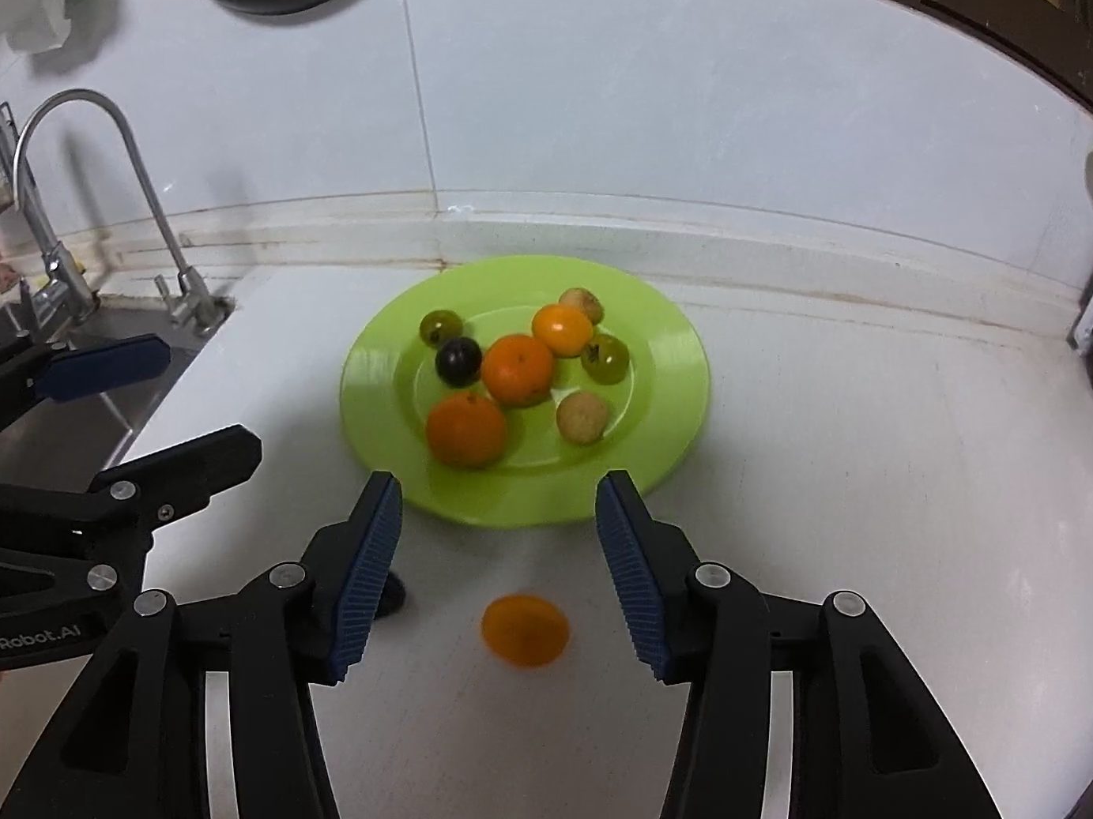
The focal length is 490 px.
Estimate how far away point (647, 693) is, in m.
0.162
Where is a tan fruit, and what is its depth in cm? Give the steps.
Location: (582, 417)
Endpoints: (563, 437), (602, 398)
Apparent size = √((602 − 563)² + (437 − 398)²) = 55 px
Actual size ≈ 2.9 cm
Depth = focal length × actual size / apparent size = 490 × 2.9 / 55 = 25.8 cm
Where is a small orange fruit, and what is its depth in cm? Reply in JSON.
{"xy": [523, 629], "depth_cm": 16.8}
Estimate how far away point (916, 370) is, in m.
0.271
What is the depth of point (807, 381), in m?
0.278
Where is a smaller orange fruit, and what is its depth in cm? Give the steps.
Location: (562, 328)
Endpoints: (543, 307), (585, 349)
Apparent size = √((585 − 543)² + (349 − 307)²) = 59 px
Actual size ≈ 3.7 cm
Depth = focal length × actual size / apparent size = 490 × 3.7 / 59 = 30.7 cm
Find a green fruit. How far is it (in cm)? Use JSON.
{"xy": [440, 326], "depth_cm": 30.7}
